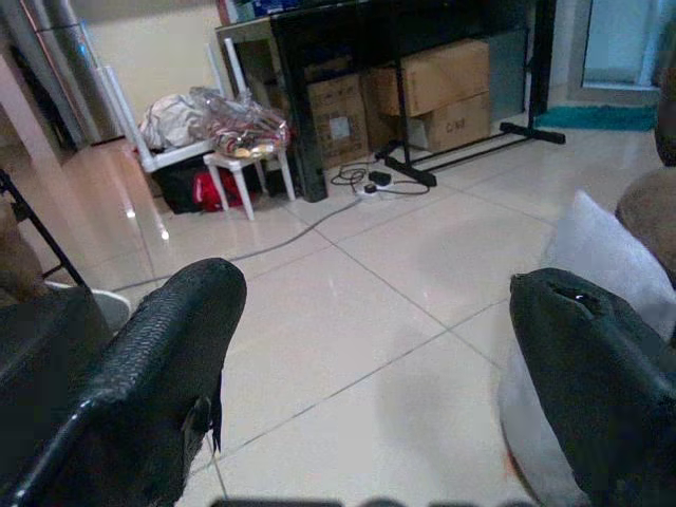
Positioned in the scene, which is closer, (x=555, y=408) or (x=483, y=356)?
(x=555, y=408)

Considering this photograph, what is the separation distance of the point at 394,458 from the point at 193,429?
2.492ft

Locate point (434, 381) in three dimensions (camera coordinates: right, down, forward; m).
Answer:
(0.180, 0.260, 0.869)

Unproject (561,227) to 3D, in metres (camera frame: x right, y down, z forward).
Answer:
(0.300, -0.035, 0.599)

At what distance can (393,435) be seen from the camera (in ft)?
2.570

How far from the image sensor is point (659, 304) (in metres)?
0.430

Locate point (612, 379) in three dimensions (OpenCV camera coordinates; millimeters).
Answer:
(41, 20, 67)

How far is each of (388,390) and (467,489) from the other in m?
0.241

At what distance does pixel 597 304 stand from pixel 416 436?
773mm

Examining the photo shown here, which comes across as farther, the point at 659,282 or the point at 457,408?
the point at 457,408

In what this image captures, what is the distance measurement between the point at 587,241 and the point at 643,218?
11.6 cm

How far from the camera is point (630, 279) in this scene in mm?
456

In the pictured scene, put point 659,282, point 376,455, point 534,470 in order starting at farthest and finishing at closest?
point 376,455 > point 534,470 > point 659,282

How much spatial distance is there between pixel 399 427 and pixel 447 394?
11.6 cm

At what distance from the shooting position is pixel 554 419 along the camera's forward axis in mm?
87

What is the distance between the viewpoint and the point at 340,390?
0.893 meters

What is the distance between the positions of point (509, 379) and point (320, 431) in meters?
0.368

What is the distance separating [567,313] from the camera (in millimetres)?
77

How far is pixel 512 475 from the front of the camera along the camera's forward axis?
2.239 feet

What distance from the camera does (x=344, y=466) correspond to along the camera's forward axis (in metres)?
0.749

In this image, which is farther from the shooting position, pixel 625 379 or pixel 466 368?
pixel 466 368

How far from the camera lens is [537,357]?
8.9cm

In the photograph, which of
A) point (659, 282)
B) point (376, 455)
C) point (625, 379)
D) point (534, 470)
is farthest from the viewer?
point (376, 455)
